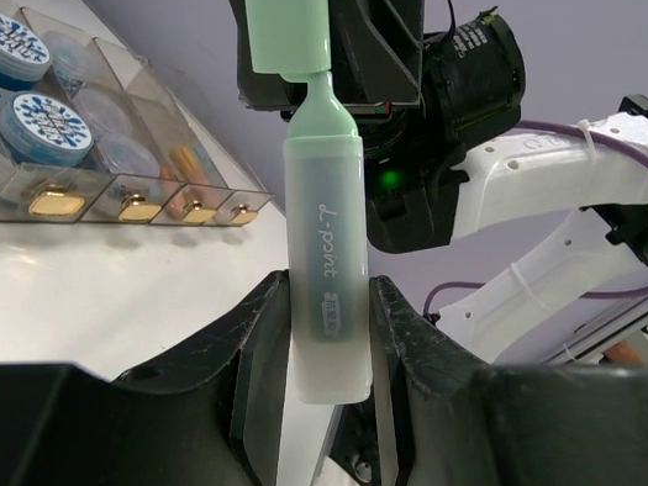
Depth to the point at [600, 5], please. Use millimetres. Approximately 613 millimetres
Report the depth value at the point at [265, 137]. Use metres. Approximately 0.790 metres
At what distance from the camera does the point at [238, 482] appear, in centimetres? Approximately 7.9 centimetres
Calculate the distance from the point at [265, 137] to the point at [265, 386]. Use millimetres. Approximately 723 millimetres
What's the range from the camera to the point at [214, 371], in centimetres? Approximately 7.5 centimetres
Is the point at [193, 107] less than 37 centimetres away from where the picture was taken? No
